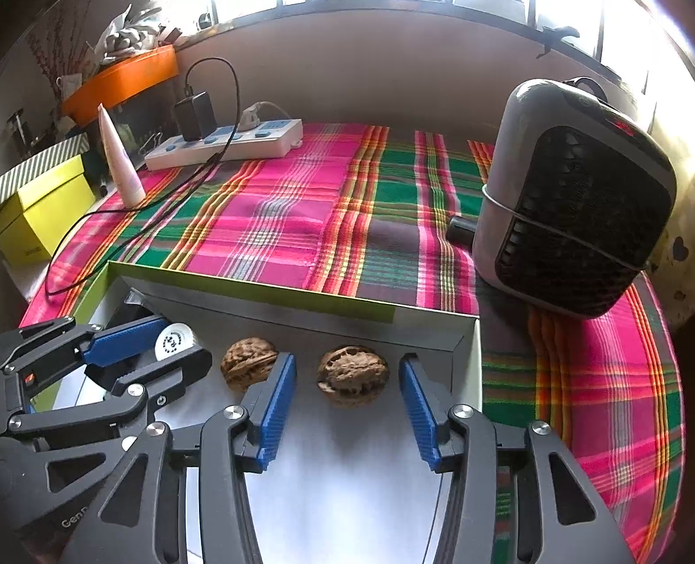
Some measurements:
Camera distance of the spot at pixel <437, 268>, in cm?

17.1 cm.

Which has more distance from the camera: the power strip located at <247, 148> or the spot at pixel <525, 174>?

The power strip located at <247, 148>.

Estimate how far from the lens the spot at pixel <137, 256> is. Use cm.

19.2 cm.

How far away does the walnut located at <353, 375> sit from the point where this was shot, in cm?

10.4 cm.

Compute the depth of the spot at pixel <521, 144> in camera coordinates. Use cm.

9.3 cm.

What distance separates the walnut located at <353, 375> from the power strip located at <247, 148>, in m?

0.288 m.

